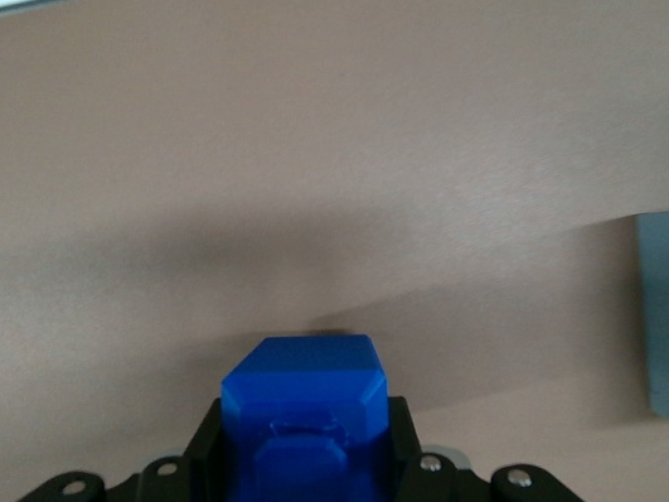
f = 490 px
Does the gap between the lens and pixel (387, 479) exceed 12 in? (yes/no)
No.
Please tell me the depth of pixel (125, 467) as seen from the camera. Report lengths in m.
0.229 m.
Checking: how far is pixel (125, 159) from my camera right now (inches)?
8.9 in.
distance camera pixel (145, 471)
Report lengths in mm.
106 mm.
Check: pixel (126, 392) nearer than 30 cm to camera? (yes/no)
Yes.
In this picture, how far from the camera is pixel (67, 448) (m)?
0.230 m.
